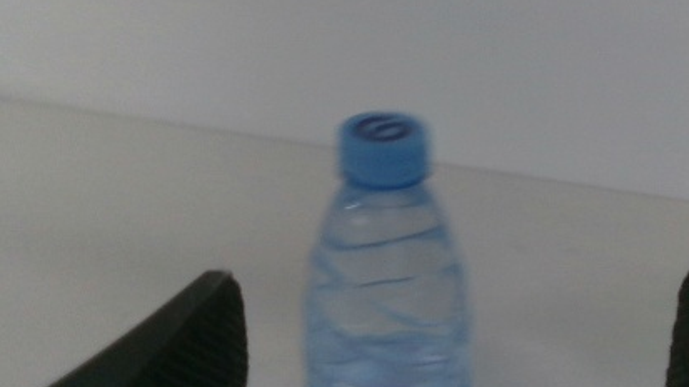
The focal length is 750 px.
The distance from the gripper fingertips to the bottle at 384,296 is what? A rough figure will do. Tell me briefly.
roughly 5in

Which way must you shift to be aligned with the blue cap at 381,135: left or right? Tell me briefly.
Left, I think.

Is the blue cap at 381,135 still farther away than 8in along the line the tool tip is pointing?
no

